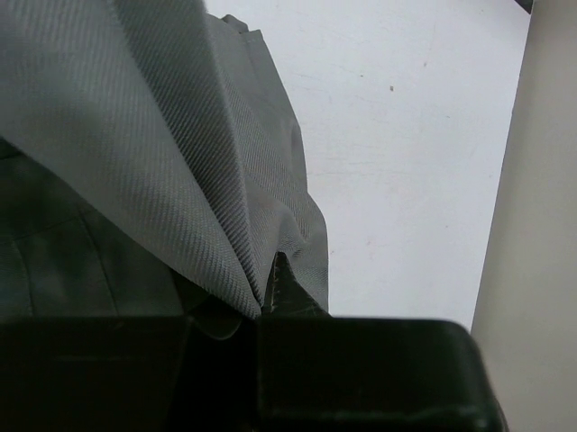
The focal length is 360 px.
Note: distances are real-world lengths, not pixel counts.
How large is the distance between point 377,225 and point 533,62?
1.562ft

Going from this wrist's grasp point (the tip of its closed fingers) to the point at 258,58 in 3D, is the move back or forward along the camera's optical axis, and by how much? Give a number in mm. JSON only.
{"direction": "forward", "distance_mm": 118}

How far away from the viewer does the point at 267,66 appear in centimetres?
27.5

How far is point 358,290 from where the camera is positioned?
1.430ft

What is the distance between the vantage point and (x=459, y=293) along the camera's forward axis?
648mm

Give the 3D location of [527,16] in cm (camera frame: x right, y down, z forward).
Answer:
(40.7, -33.6, 58.0)

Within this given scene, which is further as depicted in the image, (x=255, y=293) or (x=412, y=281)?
(x=412, y=281)

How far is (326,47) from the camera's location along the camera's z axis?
317 mm

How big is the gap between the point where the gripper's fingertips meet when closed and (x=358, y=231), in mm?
276

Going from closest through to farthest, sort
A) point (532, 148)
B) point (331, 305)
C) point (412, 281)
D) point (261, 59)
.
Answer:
point (261, 59) < point (331, 305) < point (412, 281) < point (532, 148)

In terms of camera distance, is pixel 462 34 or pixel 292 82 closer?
pixel 292 82

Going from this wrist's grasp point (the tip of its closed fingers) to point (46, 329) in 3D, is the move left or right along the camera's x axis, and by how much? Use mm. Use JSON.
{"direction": "left", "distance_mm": 17}

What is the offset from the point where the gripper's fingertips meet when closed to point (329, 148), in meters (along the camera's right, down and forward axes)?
(0.052, -0.087, 0.199)

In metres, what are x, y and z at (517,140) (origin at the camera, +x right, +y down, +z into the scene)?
(0.434, -0.145, 0.646)

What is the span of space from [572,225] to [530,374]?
31.0cm

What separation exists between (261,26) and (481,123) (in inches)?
17.28

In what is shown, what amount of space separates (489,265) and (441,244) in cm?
22.7

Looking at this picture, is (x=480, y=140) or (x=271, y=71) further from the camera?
(x=480, y=140)

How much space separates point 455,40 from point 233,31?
1.125ft

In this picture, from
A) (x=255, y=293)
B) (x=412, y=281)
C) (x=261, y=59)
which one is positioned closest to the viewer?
(x=255, y=293)

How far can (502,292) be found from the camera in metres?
0.709

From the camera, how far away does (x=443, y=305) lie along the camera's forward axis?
0.612 meters

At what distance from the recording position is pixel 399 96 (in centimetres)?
40.3

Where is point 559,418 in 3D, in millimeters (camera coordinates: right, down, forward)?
(527, 379, 667)

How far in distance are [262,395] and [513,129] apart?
0.764m

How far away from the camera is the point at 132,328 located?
33 millimetres

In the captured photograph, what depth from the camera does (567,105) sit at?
23.43 inches
